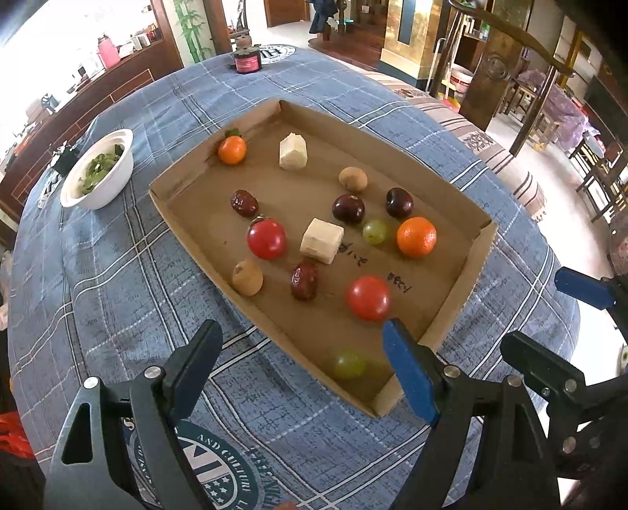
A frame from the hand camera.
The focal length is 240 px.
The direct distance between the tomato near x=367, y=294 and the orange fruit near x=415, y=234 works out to 6.7 centimeters.
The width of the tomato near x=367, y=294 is 3.3 centimeters.
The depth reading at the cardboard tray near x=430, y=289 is 19.3 centimeters.
